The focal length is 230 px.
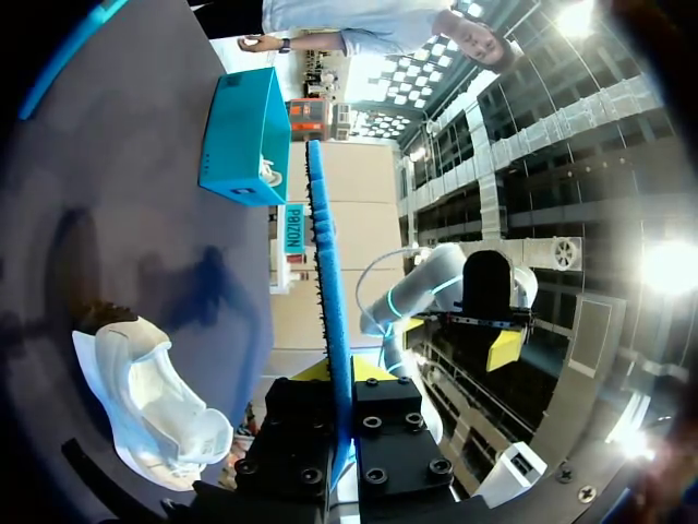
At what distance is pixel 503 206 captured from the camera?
4.24m

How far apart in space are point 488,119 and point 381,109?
3.44 metres

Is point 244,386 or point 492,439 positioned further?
point 492,439

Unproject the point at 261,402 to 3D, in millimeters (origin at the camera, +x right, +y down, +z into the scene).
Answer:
(-1010, 1584, 2248)

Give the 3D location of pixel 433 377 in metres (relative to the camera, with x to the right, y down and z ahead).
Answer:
(2.699, 3.421, 6.275)

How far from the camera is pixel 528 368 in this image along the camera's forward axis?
3292 mm

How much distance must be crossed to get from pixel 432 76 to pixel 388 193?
218.03 inches

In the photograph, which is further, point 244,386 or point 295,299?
point 295,299

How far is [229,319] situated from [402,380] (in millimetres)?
615

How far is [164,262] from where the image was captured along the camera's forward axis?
11.45 inches

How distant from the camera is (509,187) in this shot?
4116mm

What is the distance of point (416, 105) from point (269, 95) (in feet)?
25.79

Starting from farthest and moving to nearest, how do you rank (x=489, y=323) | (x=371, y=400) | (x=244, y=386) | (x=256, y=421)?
(x=256, y=421), (x=244, y=386), (x=489, y=323), (x=371, y=400)

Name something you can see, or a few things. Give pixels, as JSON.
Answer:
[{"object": "insole", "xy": [326, 274]}]

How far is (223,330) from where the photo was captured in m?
0.52

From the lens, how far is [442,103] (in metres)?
5.51

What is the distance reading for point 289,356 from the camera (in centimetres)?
221.1

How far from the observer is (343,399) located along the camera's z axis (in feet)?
0.22
